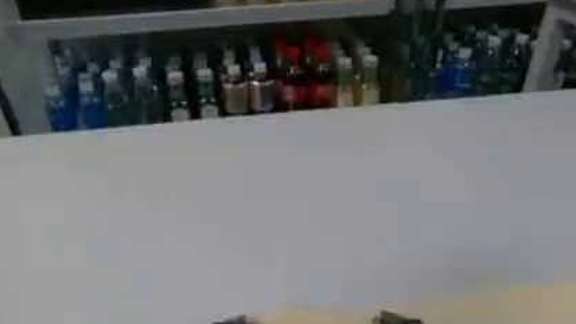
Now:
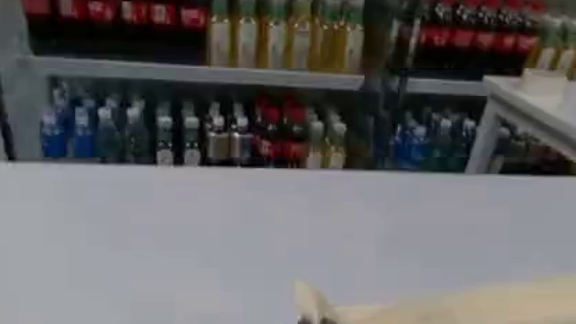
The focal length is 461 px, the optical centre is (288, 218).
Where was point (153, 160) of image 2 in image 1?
[167, 122]
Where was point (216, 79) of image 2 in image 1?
[225, 22]
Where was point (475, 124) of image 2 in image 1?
[529, 38]
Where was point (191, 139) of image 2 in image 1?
[206, 94]
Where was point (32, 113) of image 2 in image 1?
[33, 86]
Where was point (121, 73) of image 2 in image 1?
[121, 28]
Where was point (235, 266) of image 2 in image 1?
[247, 255]
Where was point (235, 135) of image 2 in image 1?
[254, 84]
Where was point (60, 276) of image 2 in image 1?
[10, 293]
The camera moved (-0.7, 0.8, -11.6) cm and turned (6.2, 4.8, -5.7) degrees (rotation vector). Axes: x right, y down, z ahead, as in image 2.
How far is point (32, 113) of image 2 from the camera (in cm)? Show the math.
Same point in image 1: (33, 86)
Lens distortion: small
Corrected for the turn = (33, 86) rotated by (-6.2, -4.8, 5.7) degrees = (1, 106)
Parallax in x = 1 - 32 = -31 px
Pixels from centre = 1 - 288 = -287 px
Depth = (focal length * move right - pixels from centre * move ahead) / parallax = (461 * (-0.7) - (-287) * (-11.6)) / (-31) = (-322.7 - 3329.2) / (-31) = -3651.9 / (-31) = 117.8 cm
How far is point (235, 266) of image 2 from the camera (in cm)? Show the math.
Same point in image 1: (247, 255)
Lens distortion: small
Corrected for the turn = (247, 255) rotated by (-6.2, -4.8, 5.7) degrees = (201, 300)
Parallax in x = 201 - 235 = -34 px
Pixels from centre = 201 - 288 = -87 px
Depth = (focal length * move right - pixels from centre * move ahead) / parallax = (461 * (-0.7) - (-87) * (-11.6)) / (-34) = (-322.7 - 1009.2) / (-34) = -1331.9 / (-34) = 39.2 cm
